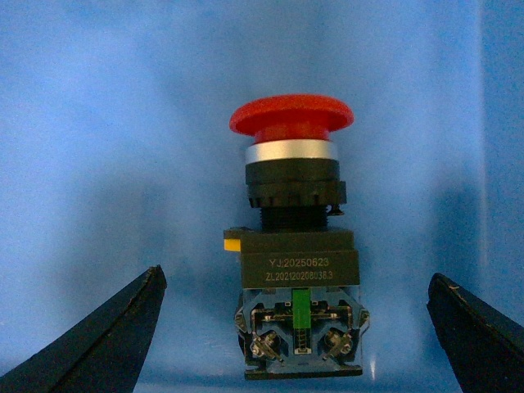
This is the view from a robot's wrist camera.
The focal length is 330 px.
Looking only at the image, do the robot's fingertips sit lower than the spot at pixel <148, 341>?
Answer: No
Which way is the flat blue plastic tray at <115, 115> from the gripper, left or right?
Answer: Left
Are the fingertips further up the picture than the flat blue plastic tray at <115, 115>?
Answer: No
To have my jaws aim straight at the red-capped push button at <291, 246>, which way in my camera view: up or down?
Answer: Up
